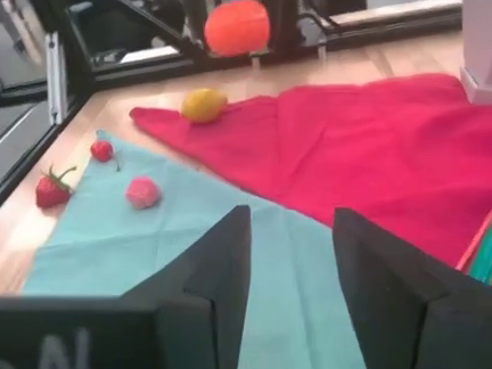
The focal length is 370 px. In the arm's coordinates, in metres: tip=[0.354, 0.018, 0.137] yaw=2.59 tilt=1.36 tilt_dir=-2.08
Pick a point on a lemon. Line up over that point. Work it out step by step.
Lemon: pixel (203, 105)
Where the gripper would land: below the image
Offset right in the image ≈ -0.096 m
Offset up in the image ≈ 0.349 m
Image right, in the arm's axes = (cos(yaw), sin(yaw)) = (cos(2.59), sin(2.59)) = (-0.852, 0.524)
Image up, in the arm's axes = (-sin(yaw), cos(yaw)) = (-0.524, -0.852)
Move = offset right × image right + offset up × image up = -0.096 × (-0.852, 0.524) + 0.349 × (-0.524, -0.852) = (-0.101, -0.348) m
Goal = tip + move = (0.354, 0.018) + (-0.101, -0.348) = (0.253, -0.330) m
Length of the move = √((-0.101)² + (-0.348)²) = 0.362 m
Already lined up (within 0.02 m)? 0.362 ≥ 0.02, so no
